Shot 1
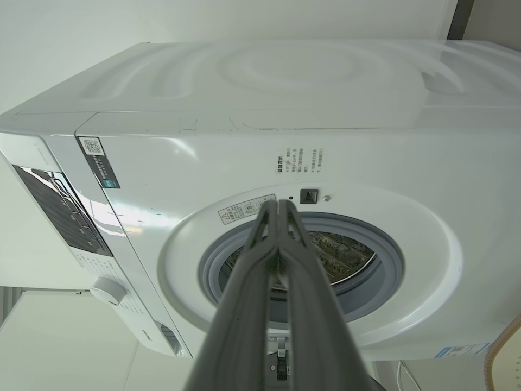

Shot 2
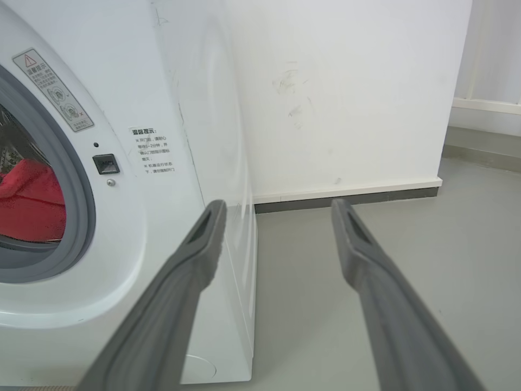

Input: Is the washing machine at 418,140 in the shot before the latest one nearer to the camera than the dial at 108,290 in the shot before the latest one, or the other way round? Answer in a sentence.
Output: The washing machine is nearer.
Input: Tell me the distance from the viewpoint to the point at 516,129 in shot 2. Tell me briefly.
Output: Depth: 1188 millimetres.
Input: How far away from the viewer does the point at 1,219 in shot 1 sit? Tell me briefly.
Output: 1177 millimetres, roughly.
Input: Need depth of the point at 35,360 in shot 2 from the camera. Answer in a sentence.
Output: The point at 35,360 in shot 2 sits about 488 millimetres away.
